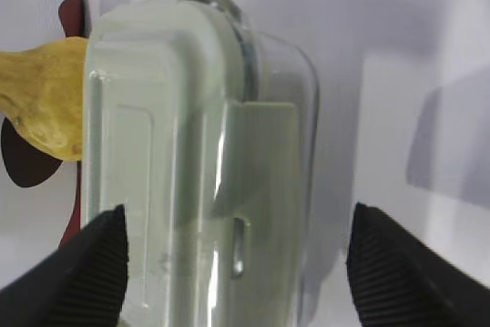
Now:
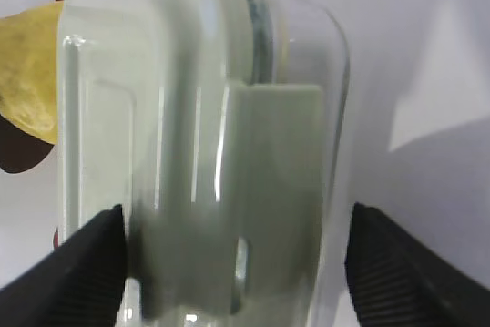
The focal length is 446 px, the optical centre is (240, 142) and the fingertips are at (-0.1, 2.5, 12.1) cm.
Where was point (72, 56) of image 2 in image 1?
[97, 87]
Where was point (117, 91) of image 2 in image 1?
[137, 113]
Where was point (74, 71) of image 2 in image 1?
[98, 98]
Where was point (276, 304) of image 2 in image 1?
[267, 272]
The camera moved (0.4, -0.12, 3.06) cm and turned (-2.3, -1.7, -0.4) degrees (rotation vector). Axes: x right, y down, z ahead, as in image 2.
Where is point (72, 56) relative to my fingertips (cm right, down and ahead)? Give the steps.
In image 1: (97, 87)
Lens distortion: small
Without the rotation = (97, 87) rotated by (2.3, 1.7, 0.4) degrees = (111, 68)
Parallax in x = 111 − 72 = 39 px
Pixels from centre = 111 − 240 = -129 px
Depth = (focal length × move right − pixels from centre × move ahead) ÷ parallax = (446 × 0.4 − (-129) × 3.06) ÷ 39 = (178.4 − (-394.74)) ÷ 39 = 573.14 ÷ 39 = 14.7 cm
Right of the camera = (x − centre x) × depth ÷ focal length = (72 − 240) × 14.7 ÷ 446 = -5.5 cm
Down from the camera = (y − centre y) × depth ÷ focal length = (56 − 142) × 14.7 ÷ 446 = -2.8 cm
Offset = (right, down, depth) − fingertips = (-5.5, -2.8, 14.7) − (-0.1, 2.5, 12.1) = (-5.4, -5.3, 2.6) cm
Between the fingers? no
